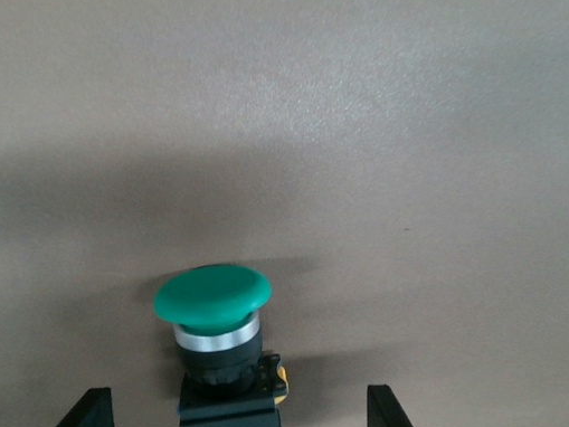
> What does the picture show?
A green push button with a silver ring and a black base is on a plain greyish-beige surface, with two black gripper fingertips at the bottom edge.
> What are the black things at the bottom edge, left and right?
The gripper's fingertips
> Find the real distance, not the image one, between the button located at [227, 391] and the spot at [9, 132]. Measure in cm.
11.5 centimeters
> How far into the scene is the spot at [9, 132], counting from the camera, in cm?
14.4 centimeters
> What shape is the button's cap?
It is round and domed, like a mushroom.
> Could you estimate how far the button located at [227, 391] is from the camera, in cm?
14.5 centimeters
